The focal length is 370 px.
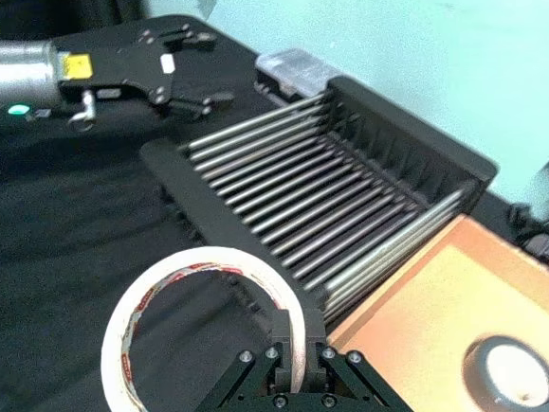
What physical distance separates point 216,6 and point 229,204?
0.535 m

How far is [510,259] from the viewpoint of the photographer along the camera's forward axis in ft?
1.129

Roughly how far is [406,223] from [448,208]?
2.40 inches

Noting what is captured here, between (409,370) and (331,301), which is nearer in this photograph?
(331,301)

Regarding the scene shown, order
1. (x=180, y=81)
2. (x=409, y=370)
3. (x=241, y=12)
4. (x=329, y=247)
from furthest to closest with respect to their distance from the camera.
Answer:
1. (x=241, y=12)
2. (x=180, y=81)
3. (x=329, y=247)
4. (x=409, y=370)

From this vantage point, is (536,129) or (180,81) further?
(180,81)

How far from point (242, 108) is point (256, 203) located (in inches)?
8.26

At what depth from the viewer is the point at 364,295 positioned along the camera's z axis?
0.328 metres

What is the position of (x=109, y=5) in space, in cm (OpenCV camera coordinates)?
(-39.6, -48.3, 89.7)

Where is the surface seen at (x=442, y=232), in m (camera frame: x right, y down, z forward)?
(0.158, 0.025, 0.347)

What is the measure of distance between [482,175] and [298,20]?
40.0 centimetres

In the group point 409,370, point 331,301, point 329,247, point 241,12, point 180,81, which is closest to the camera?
point 331,301

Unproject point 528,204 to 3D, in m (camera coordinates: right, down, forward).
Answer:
(0.295, -0.002, 0.422)

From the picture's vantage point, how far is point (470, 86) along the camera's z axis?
0.417m

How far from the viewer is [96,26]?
92.4 cm

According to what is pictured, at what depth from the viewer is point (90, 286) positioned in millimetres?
336

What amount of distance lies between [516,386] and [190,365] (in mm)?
245

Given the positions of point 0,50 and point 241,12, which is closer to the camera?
point 0,50

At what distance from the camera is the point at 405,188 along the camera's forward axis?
418 mm

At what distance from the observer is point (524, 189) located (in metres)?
0.419

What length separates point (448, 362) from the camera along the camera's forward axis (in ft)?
0.987

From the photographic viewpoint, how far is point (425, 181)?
15.64 inches

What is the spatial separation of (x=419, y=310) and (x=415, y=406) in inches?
3.32
